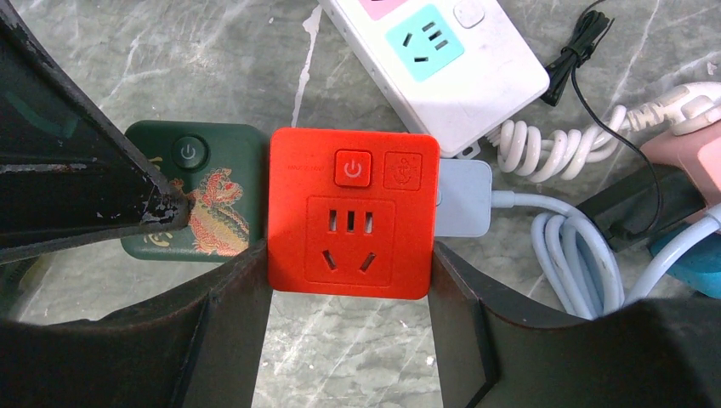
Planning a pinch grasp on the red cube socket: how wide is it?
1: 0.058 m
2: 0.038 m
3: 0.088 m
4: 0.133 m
1
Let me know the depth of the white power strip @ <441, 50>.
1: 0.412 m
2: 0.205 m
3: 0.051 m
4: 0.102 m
2
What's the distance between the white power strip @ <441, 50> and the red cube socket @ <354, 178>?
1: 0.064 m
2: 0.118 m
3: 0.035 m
2
